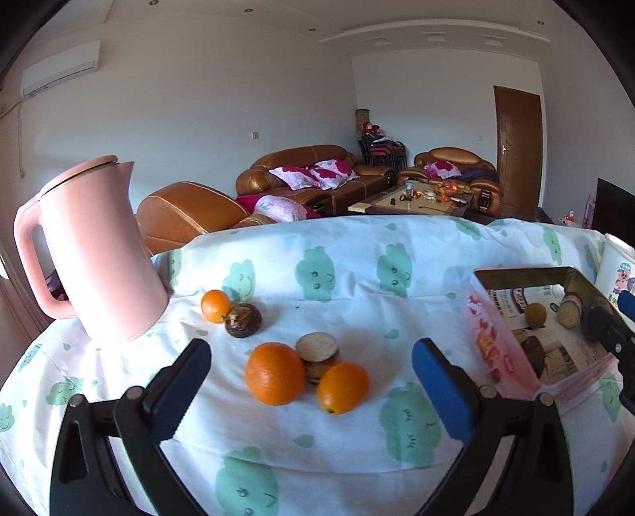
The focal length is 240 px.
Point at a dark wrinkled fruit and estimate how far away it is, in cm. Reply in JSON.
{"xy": [243, 319], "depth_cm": 22.6}
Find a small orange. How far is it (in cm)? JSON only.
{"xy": [345, 386], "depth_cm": 14.2}
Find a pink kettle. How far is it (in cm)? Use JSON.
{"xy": [118, 296], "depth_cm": 21.6}
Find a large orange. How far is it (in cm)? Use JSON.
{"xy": [274, 371], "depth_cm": 14.9}
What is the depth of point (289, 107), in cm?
268.1
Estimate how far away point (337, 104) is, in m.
3.372
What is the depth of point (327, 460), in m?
0.119
